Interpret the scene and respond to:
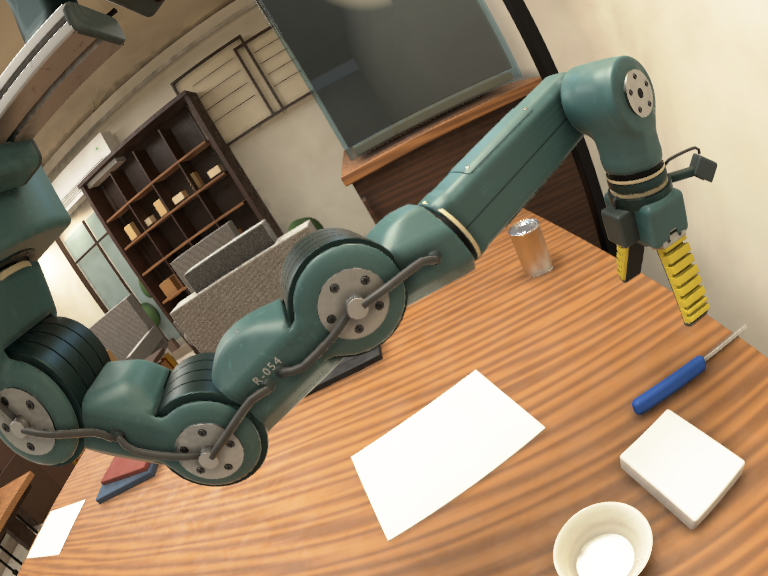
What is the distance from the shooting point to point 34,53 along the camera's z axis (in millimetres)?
135

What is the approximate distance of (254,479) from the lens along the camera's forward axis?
2.326ft

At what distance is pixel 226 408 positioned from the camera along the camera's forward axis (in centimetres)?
26.4

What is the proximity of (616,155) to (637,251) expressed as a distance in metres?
0.148

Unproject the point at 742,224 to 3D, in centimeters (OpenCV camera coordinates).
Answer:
(77.3, -13.7, 59.2)

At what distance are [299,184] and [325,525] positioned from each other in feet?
12.832

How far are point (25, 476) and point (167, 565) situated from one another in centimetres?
268.9

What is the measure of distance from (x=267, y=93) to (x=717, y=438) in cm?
421.1

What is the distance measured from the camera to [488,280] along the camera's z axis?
91.8 cm

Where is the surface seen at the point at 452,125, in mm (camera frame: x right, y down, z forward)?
(207, -492, 1112)

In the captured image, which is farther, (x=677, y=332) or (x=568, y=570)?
(x=677, y=332)

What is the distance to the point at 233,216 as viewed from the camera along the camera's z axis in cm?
403.3

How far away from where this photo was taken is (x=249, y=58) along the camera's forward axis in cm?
339.9

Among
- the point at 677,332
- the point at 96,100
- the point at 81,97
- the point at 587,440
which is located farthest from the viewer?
the point at 96,100

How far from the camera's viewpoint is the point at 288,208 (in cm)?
415.0

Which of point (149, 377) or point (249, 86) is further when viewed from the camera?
point (249, 86)

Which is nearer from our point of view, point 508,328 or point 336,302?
point 336,302

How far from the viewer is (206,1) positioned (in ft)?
9.320

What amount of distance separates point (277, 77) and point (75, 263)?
348.6 cm

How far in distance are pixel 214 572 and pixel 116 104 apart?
4640mm

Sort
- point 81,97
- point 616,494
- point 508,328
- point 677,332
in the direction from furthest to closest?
1. point 81,97
2. point 508,328
3. point 677,332
4. point 616,494

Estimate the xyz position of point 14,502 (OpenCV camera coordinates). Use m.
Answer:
(-2.591, 1.504, 1.584)

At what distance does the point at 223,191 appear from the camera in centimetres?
391.5
